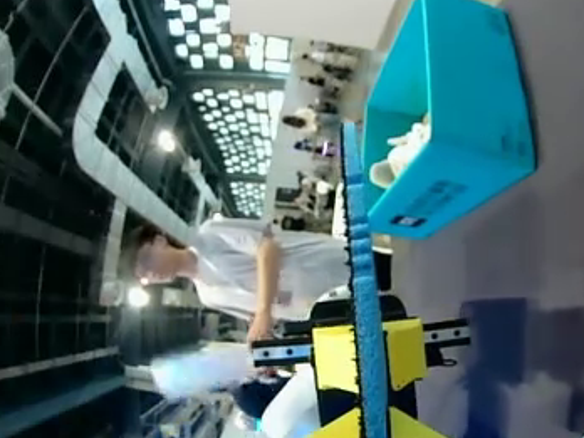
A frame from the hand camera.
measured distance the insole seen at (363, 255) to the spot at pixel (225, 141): 8.57 m
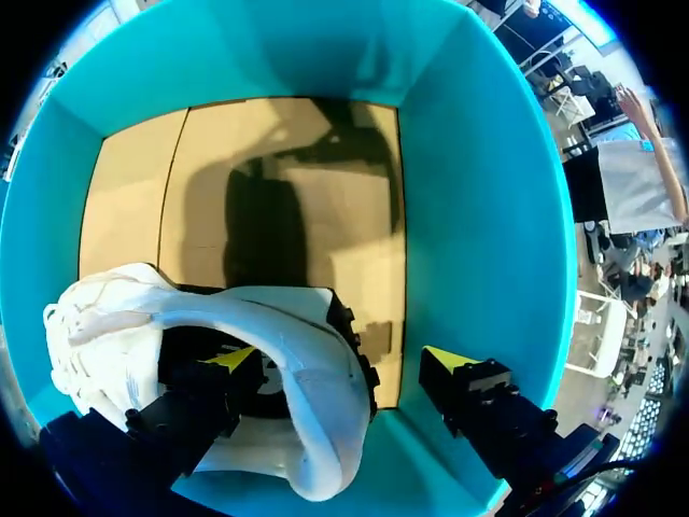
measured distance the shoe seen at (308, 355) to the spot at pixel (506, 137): 0.12 m
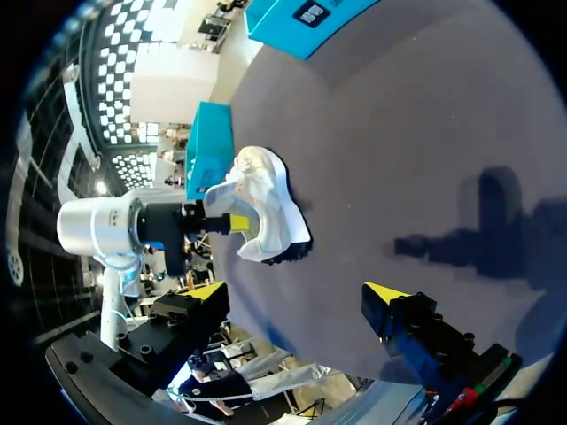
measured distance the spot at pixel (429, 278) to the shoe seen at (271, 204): 0.27 m
